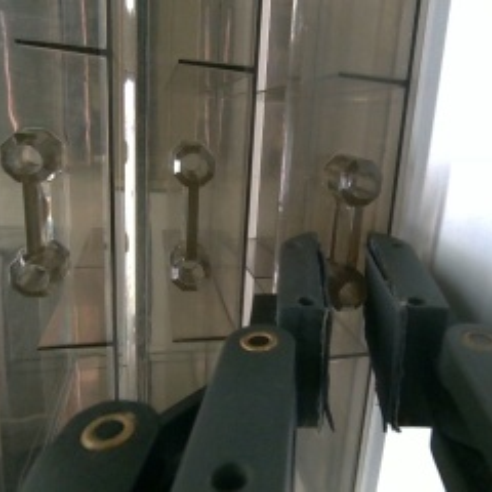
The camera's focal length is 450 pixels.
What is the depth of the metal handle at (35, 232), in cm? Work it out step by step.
Real size ≈ 3.1 cm
Endpoints: (30, 127), (39, 295)
Apparent size = √((39 - 30)² + (295 - 127)²) = 168 px
Distance = focal length · real size / apparent size = 450 · 3.1 / 168 = 8.3 cm
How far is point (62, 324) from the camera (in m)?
0.090
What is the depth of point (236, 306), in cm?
10.1
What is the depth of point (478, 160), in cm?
8.9
